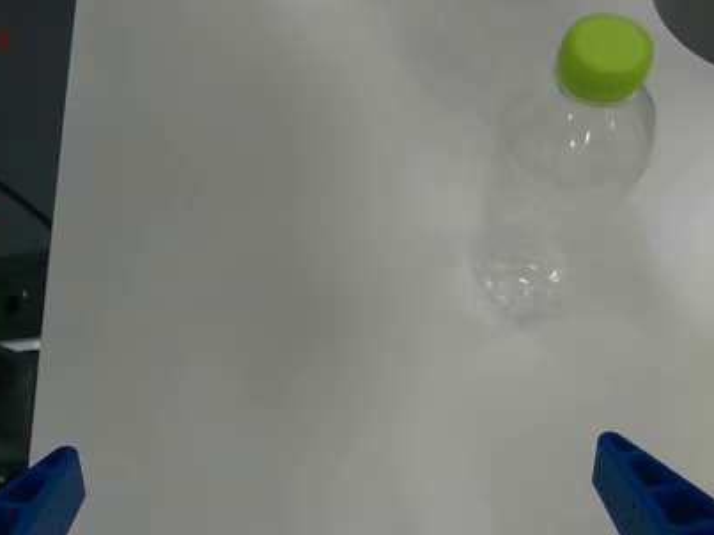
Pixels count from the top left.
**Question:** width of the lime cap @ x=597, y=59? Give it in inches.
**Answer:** about 1.2 in

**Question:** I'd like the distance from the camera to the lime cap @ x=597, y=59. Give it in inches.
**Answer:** about 9.3 in

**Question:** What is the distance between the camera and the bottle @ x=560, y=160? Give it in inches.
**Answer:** about 10.5 in

